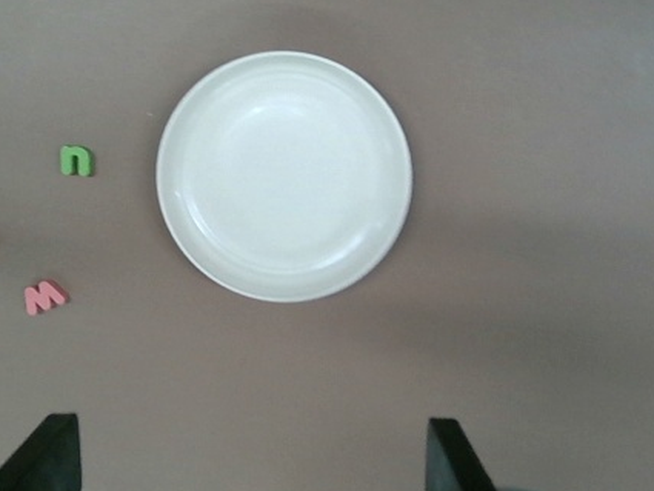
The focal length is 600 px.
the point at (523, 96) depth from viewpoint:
0.474 m
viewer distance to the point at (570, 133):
0.483 m
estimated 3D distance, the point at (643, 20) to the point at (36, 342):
0.571 m
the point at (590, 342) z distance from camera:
0.531 m
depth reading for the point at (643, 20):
0.461 m
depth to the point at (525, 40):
0.463 m
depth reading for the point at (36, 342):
0.521 m
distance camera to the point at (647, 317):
0.526 m
